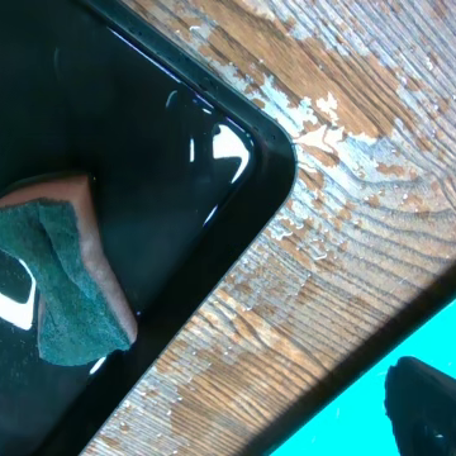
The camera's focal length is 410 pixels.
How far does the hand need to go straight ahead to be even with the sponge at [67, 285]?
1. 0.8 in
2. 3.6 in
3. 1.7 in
2. 3.6 in
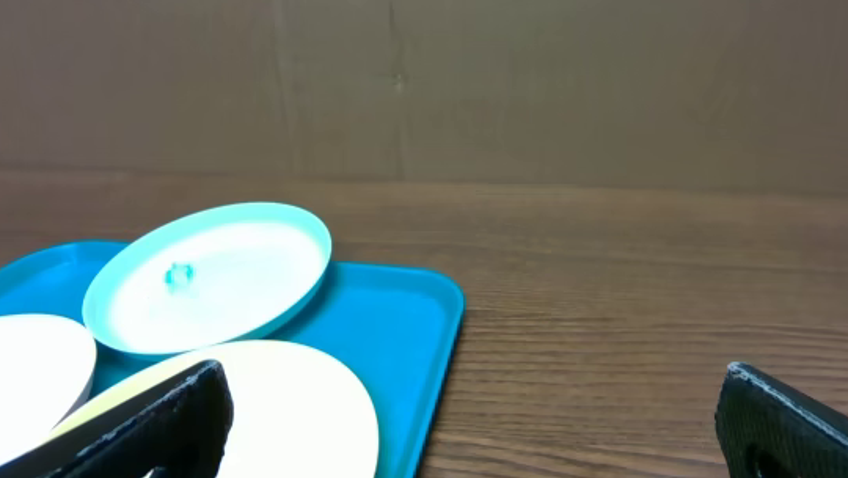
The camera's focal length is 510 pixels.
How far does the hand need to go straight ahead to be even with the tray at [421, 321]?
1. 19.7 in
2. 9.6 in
2. 9.6 in
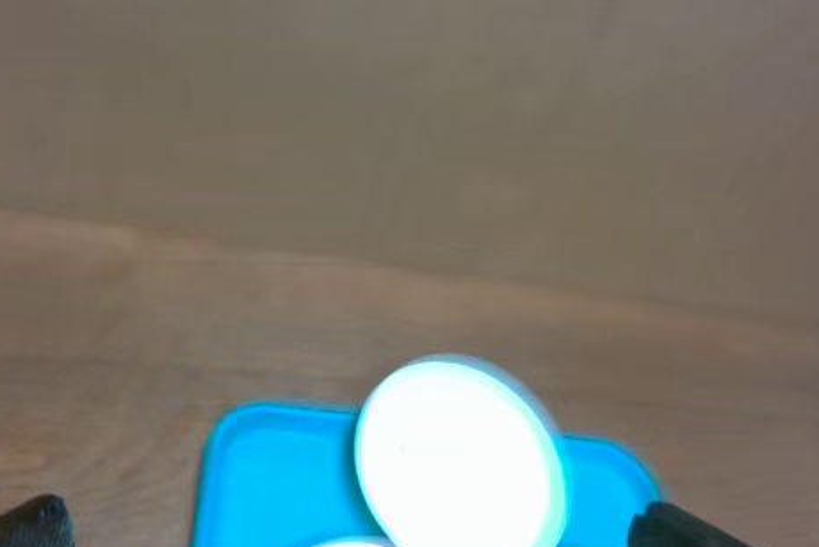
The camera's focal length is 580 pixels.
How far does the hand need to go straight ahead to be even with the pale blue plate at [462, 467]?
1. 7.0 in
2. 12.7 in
2. 12.7 in
